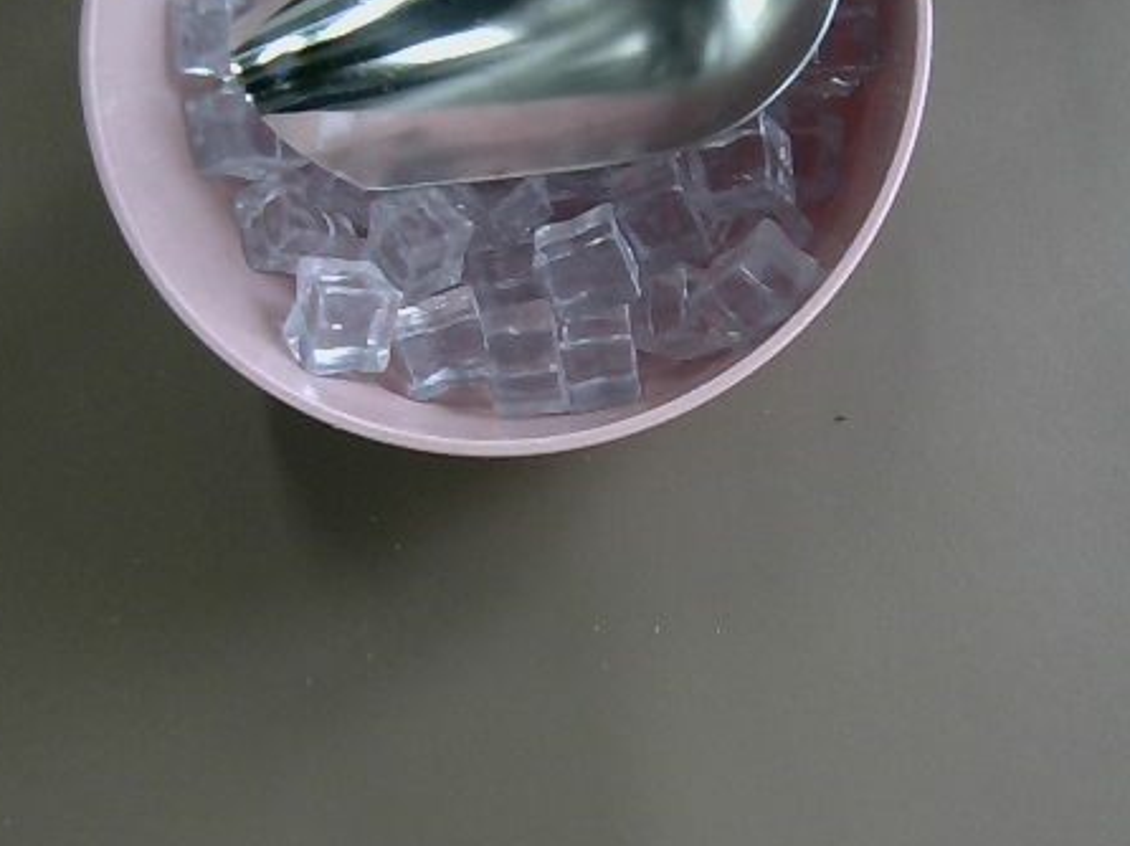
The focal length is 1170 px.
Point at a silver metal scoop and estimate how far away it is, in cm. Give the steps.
Pixel: (492, 29)
Endpoints: (236, 35), (819, 35)
Size in the image = 819 - 236 = 583 px
True size ≈ 14.1 cm
Distance from the camera = focal length × true size / size in the image = 1170 × 14.1 / 583 = 28.3 cm
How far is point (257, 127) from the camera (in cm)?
30.0
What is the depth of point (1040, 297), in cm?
35.2
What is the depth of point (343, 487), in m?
0.360
